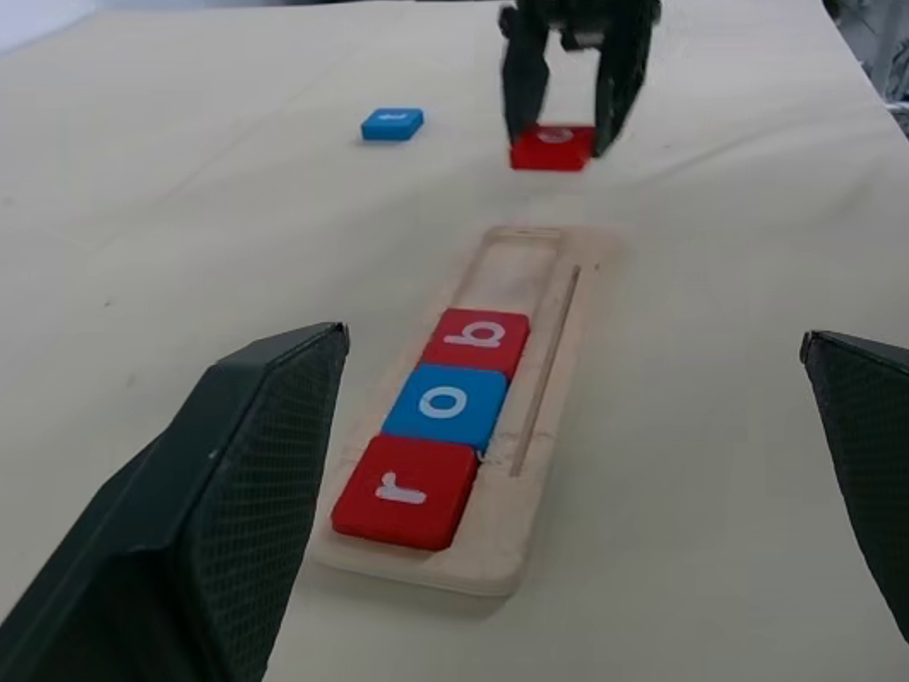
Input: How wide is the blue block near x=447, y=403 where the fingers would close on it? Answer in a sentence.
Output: To fit around the blue block near x=447, y=403, the fingers should spread 0.031 m.
